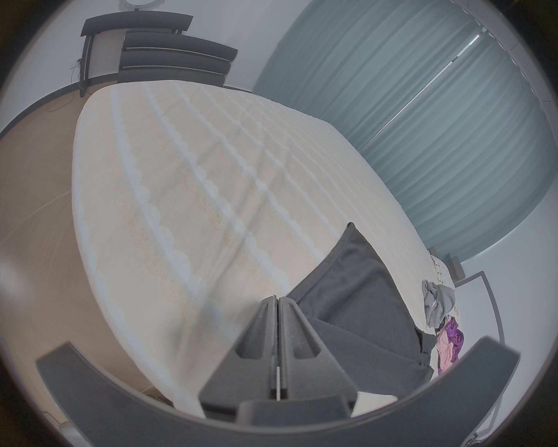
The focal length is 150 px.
- Compute the depth of the surface at (299, 101) in camera coordinates. Measure in m. Round it.
- Approximately 1.43 m
- In this picture, how far from the camera is the surface at (248, 241)? Measure in m. Round it.
- Approximately 0.17 m
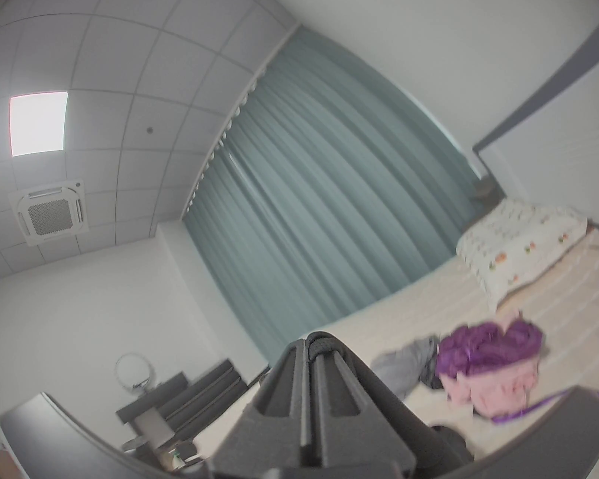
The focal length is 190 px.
- Compute the depth of the surface at (297, 303) in camera coordinates. Measure in m. Round it.
- Approximately 2.12 m
- In this picture, how far from the camera is the surface at (292, 232)? Measure in m. Round it.
- Approximately 1.97 m
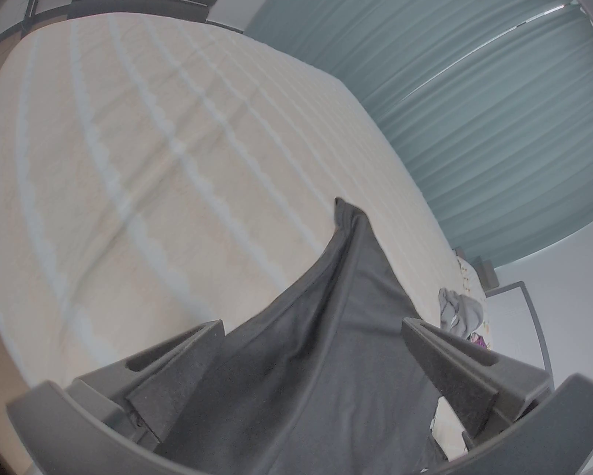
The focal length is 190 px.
- Compute the depth of the surface at (407, 301) in camera coordinates. Measure in m. Round it.
- Approximately 0.34 m
- In this picture, how far from the camera is the surface at (436, 292)? Measure in m. Round it.
- Approximately 0.51 m
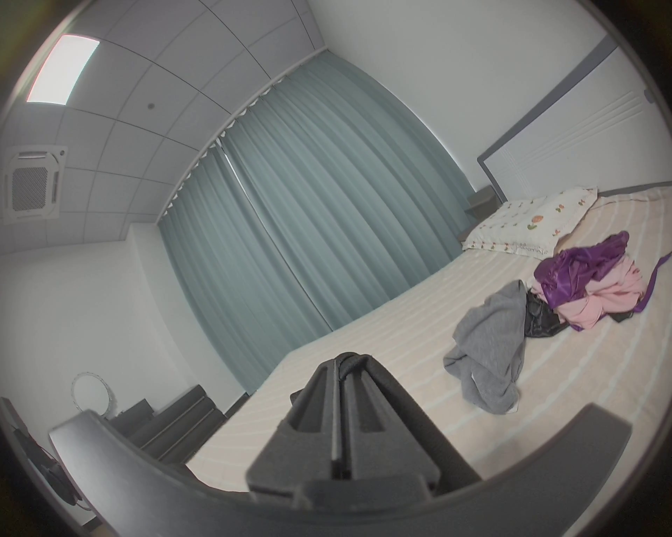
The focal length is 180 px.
- Compute the depth of the surface at (337, 131) in camera coordinates. Measure in m. Round it.
- Approximately 1.37 m
- In this picture, how far from the camera is the surface at (203, 333)? Measure in m. Round it.
- Approximately 2.01 m
